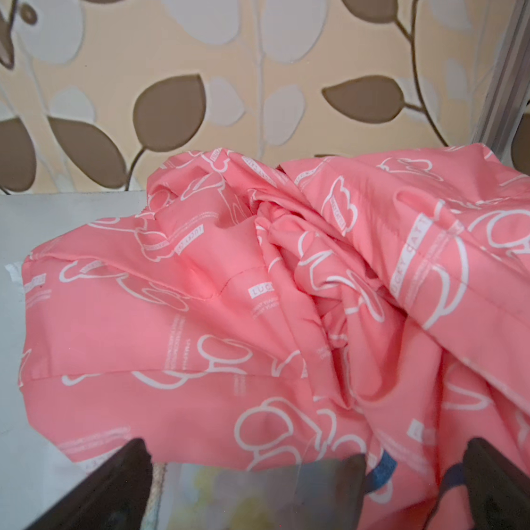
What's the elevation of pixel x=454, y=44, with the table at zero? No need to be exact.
6in
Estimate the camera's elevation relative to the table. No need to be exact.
8in
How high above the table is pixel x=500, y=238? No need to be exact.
4in
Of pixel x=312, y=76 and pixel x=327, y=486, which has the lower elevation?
Pixel x=327, y=486
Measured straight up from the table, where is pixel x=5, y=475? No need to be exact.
0in
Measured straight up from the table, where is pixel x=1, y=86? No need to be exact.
4in
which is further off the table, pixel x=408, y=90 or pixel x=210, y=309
Pixel x=408, y=90
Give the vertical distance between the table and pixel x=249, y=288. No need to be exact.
3in
